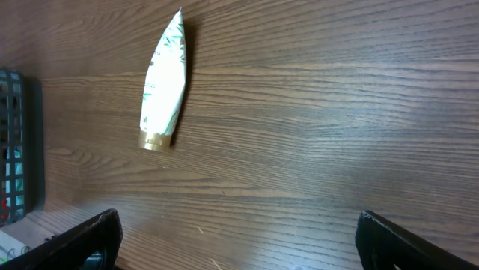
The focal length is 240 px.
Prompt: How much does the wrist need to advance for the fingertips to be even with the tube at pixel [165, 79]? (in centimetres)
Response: Estimated 28.7 cm.

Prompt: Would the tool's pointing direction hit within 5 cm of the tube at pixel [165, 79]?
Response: No

